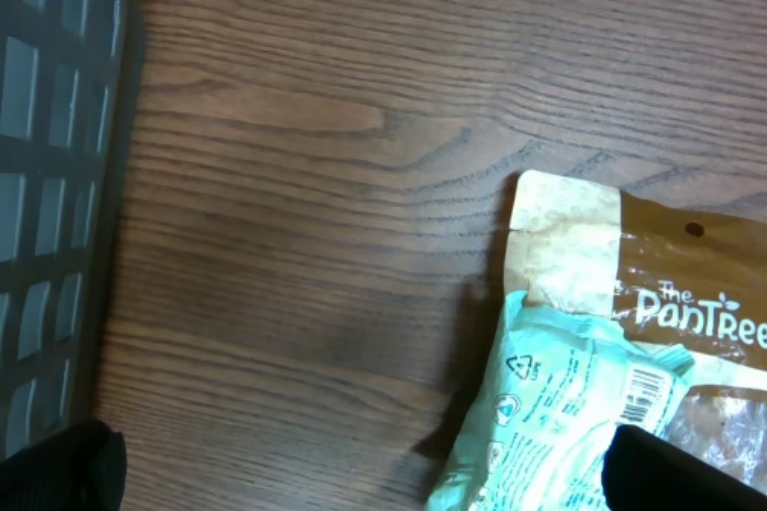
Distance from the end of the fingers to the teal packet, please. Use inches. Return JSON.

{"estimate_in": 4.6}

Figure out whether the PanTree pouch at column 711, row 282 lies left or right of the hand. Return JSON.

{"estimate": "right"}

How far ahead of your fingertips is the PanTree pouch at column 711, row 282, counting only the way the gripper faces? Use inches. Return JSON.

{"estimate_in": 4.1}

